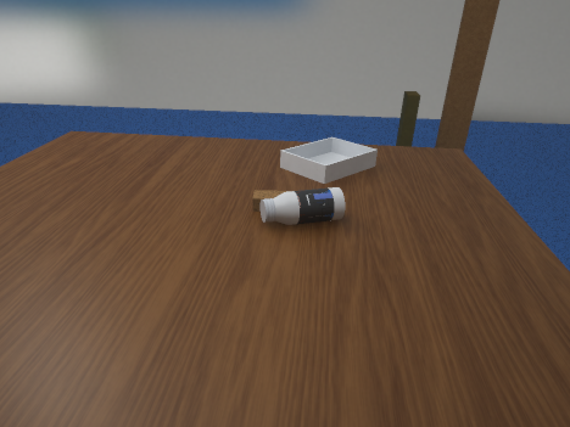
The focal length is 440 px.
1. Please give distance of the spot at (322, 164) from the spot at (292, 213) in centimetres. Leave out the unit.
18.1
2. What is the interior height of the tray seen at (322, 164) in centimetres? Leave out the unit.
2.8
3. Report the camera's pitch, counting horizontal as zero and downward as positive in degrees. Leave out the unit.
25
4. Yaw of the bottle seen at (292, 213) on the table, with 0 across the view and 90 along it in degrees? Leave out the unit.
17
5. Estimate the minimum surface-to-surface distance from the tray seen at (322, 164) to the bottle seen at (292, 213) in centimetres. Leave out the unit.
10.6
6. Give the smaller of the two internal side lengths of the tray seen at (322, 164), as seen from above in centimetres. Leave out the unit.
9.8
